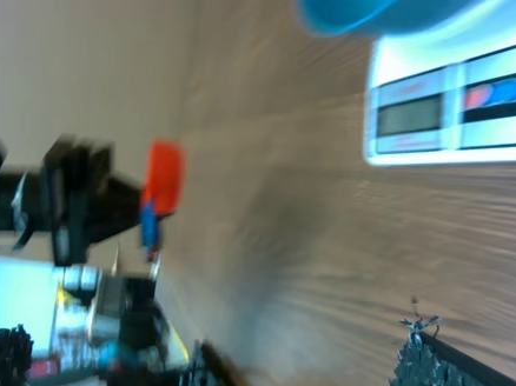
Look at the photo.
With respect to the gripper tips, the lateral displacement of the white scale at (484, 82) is 16 centimetres to the right.
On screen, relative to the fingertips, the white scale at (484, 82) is higher.
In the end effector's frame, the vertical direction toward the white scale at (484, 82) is up.
